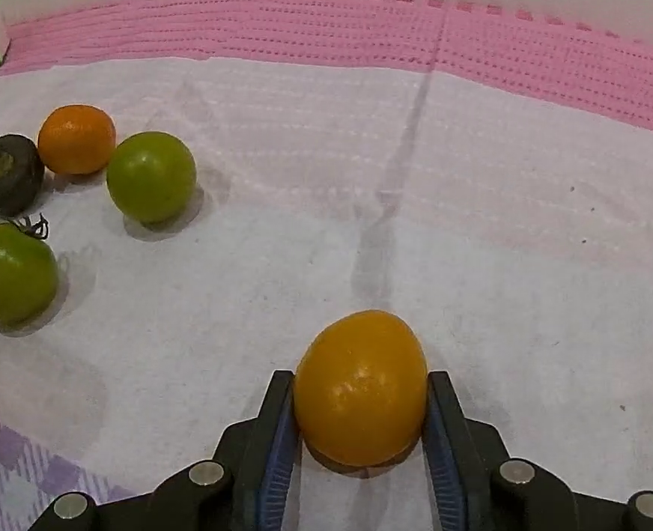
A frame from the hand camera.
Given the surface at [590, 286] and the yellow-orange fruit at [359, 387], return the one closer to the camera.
The yellow-orange fruit at [359, 387]
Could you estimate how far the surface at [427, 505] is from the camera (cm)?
10.5 centimeters
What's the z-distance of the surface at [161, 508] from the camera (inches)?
2.6 inches
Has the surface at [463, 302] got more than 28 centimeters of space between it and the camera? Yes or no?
No
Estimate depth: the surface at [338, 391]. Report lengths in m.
0.099 meters
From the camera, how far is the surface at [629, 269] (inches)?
5.9 inches
